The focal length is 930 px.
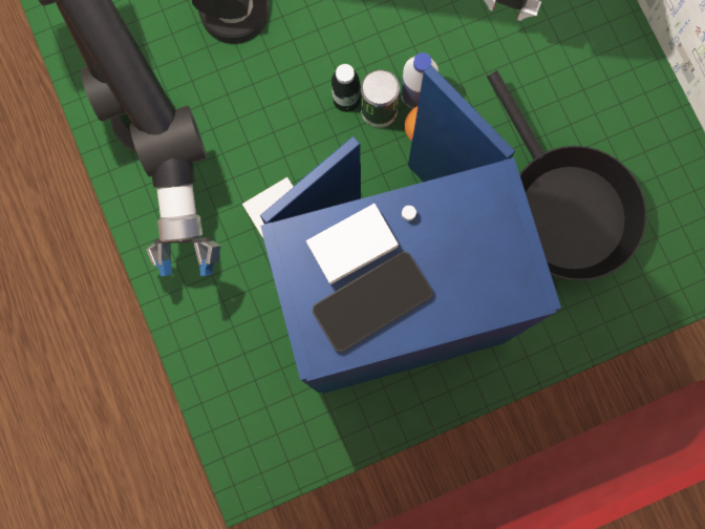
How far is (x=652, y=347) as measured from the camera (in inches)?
89.73

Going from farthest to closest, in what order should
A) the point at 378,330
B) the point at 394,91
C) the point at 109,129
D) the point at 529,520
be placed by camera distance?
the point at 109,129
the point at 394,91
the point at 529,520
the point at 378,330

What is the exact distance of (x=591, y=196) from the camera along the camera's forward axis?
1.664 m

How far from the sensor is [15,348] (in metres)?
2.299

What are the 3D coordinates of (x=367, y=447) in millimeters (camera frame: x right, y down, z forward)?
(26, 313, 1598)

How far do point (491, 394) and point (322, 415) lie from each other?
29.3cm

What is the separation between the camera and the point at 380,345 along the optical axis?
1.171m

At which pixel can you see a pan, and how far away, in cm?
(578, 203), 166.2 cm

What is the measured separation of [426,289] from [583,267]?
0.565 m

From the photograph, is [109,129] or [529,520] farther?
[109,129]

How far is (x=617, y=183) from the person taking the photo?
1.656 m

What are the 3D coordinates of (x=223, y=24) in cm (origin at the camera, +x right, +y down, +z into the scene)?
(-23.3, -43.4, 169.5)

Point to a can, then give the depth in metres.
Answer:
[379,98], 1.577 metres

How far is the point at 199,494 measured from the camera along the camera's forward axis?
223.4cm

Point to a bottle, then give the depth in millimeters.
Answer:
(345, 88), 1600 millimeters

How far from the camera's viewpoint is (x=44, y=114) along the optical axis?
7.875ft

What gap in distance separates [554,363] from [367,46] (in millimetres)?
666

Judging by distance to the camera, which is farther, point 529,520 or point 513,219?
point 529,520

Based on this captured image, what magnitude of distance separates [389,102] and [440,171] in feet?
0.505

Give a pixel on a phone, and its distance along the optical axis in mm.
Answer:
[371,301], 1172 mm

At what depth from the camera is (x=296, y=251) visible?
3.912ft
